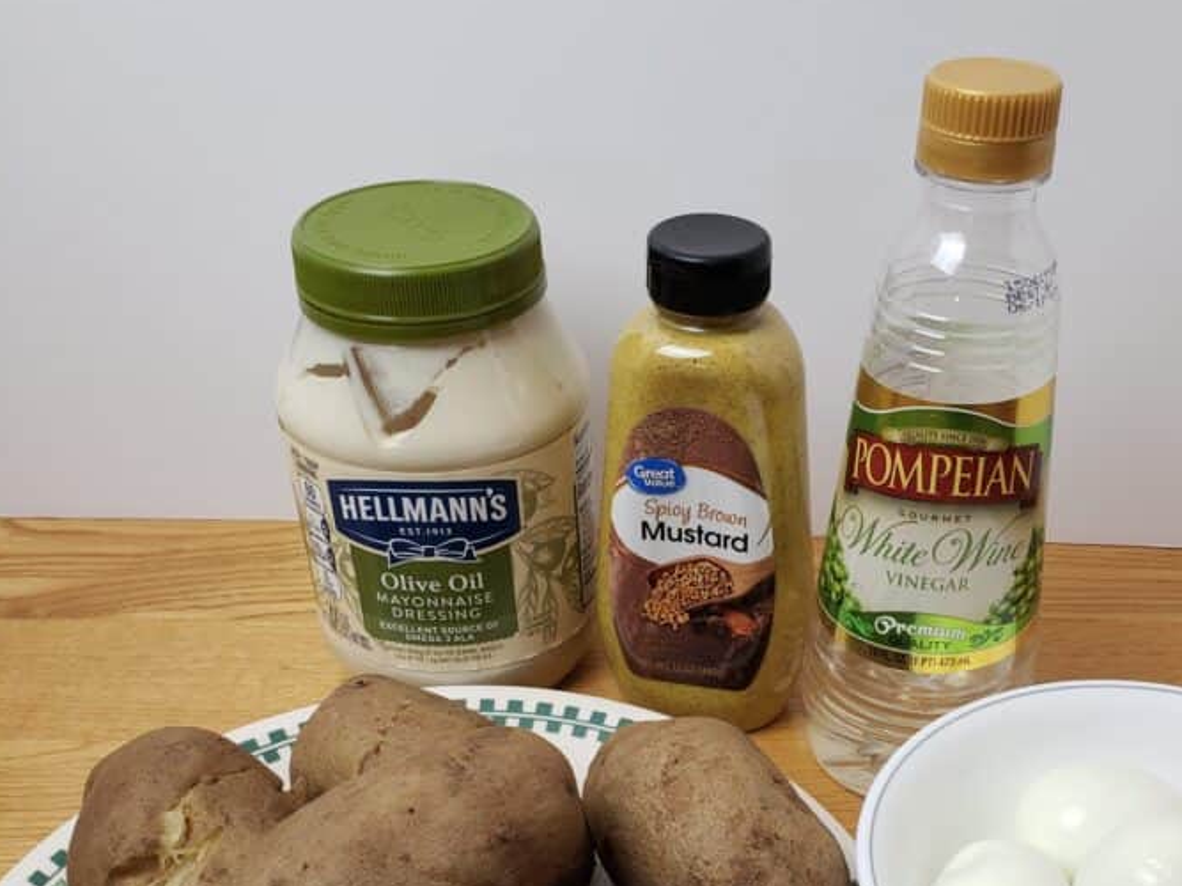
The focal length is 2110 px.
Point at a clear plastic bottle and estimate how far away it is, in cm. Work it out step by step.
Location: (947, 435)
Edge pixels: (865, 787), (1005, 64)
Size in pixels = √((1005 − 865)² + (787 − 64)²) = 736 px
True size ≈ 23.1 cm
Depth = focal length × true size / size in pixels = 2110 × 23.1 / 736 = 66.2 cm
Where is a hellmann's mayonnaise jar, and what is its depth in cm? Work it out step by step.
Location: (438, 436)
Edge pixels: (397, 181), (474, 679)
Size in pixels = √((474 − 397)² + (679 − 181)²) = 504 px
True size ≈ 16.3 cm
Depth = focal length × true size / size in pixels = 2110 × 16.3 / 504 = 68.2 cm
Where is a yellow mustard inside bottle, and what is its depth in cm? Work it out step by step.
Location: (707, 482)
Edge pixels: (704, 715), (707, 215)
Size in pixels = √((707 − 704)² + (715 − 215)²) = 500 px
True size ≈ 16.2 cm
Depth = focal length × true size / size in pixels = 2110 × 16.2 / 500 = 68.4 cm
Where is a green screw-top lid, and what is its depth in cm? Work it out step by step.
Location: (417, 259)
Edge pixels: (293, 264), (541, 252)
Size in pixels = √((541 − 293)² + (264 − 252)²) = 248 px
True size ≈ 7.8 cm
Depth = focal length × true size / size in pixels = 2110 × 7.8 / 248 = 66.4 cm
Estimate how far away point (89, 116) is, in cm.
73.5
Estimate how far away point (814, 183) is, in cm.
73.1
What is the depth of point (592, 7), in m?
0.699
